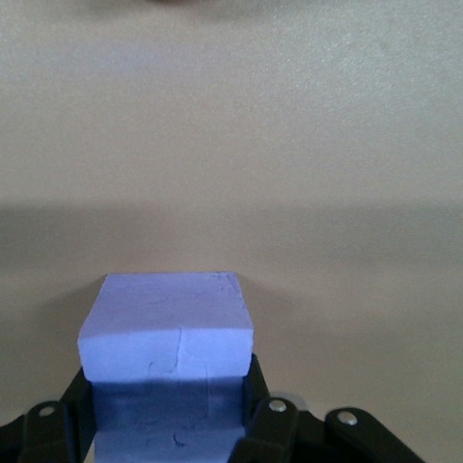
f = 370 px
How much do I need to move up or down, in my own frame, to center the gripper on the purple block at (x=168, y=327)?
Up: 3cm.
